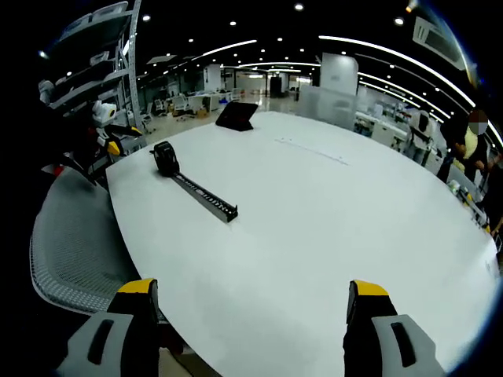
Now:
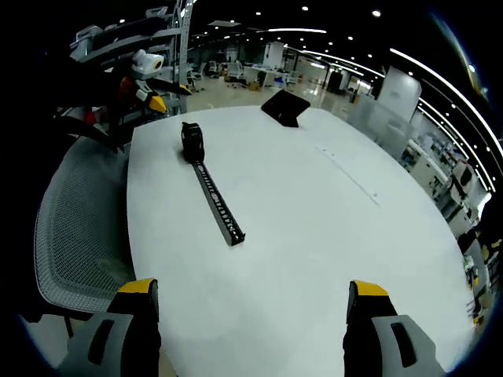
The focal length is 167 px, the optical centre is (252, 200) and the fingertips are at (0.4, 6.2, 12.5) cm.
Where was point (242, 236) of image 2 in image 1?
[235, 210]
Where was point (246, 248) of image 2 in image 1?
[241, 222]
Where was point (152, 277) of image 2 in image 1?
[152, 277]
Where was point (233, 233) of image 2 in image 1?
[225, 211]
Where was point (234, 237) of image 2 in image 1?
[228, 213]
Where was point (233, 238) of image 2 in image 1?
[228, 214]
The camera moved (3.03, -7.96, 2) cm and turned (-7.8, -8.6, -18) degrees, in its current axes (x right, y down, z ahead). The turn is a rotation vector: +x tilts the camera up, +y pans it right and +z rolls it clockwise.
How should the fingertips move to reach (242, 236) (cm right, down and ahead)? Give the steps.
Match in image 1: (235, 210)
Lens distortion: small
With the camera's turn undone = (235, 210) rotated by (7.8, 8.6, 18) degrees = (261, 186)
Parallax in y = 186 - 236 = -50 px
Pixels from centre = 186 - 200 = -14 px
Depth = (focal length · move down - pixels from centre · move ahead) / parallax = (167 · (-7.96) - (-14) · 2) / (-50) = (-1329.32 - (-28)) / (-50) = -1301.32 / (-50) = 26.0 cm
Right of the camera = (x - centre x) · depth / focal length = (242 - 252) · 26.0 / 167 = -1.6 cm
Down from the camera = (y - centre y) · depth / focal length = (236 - 200) · 26.0 / 167 = 5.6 cm
From the fingertips = (right, down, depth) - fingertips = (-1.6, 5.6, 26.0) - (0.4, 6.2, 12.5) = (-2.0, -0.6, 13.5) cm
If I closed now, would that point be between the fingertips? no
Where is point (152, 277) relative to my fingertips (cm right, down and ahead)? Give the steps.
Match in image 1: (152, 277)
Lens distortion: too large to triangulate
Estimated depth ≈ 20.1 cm
Right of the camera ≈ -15.2 cm
Down from the camera ≈ 11.7 cm
From the fingertips = (right, down, depth) - fingertips = (-15.2, 11.7, 20.1) - (0.4, 6.2, 12.5) = (-15.6, 5.5, 7.6) cm
If I closed now, would that point be between the fingertips? no
